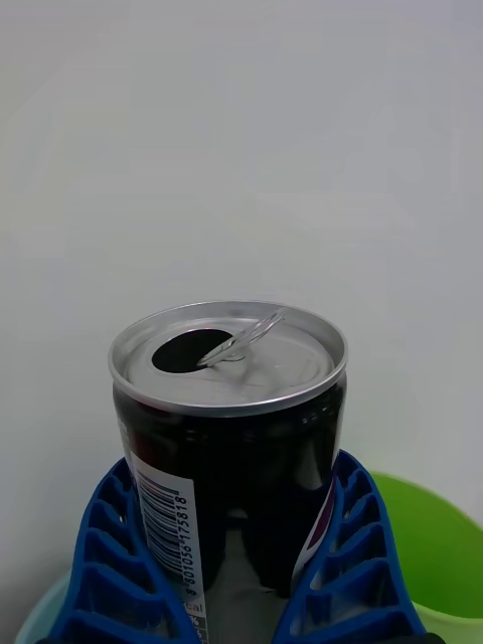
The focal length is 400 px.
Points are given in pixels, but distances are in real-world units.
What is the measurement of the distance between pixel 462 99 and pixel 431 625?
1.313 ft

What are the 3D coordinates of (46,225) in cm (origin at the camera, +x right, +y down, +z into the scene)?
(-9.9, -5.0, 20.1)

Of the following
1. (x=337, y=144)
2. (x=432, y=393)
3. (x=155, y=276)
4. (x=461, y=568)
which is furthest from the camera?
(x=432, y=393)

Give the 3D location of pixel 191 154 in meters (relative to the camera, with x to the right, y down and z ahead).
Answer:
(-0.028, -0.098, 0.229)

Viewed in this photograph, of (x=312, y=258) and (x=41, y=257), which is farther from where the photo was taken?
(x=312, y=258)

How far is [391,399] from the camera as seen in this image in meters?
0.410

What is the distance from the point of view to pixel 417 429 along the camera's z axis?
1.484 feet

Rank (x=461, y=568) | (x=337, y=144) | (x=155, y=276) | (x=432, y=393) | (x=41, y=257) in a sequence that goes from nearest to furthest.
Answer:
(x=41, y=257)
(x=155, y=276)
(x=337, y=144)
(x=461, y=568)
(x=432, y=393)

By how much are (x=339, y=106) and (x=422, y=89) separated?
8.2 centimetres

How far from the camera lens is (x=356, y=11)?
0.843ft

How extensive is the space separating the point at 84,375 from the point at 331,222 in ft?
0.666

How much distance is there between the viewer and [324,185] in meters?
0.282

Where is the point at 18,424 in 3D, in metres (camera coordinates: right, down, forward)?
(-0.124, 0.056, 0.220)

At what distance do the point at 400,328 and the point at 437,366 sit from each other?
0.092 metres

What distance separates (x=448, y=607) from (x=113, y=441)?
14.09 inches

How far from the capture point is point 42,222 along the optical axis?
200 millimetres

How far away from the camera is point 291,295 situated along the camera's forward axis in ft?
0.973

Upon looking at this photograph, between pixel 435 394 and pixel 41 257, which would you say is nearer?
pixel 41 257

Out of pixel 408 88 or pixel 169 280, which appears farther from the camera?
pixel 408 88

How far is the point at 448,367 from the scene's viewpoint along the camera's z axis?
444mm

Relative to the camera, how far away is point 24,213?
196mm

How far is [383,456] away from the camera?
1.419 ft
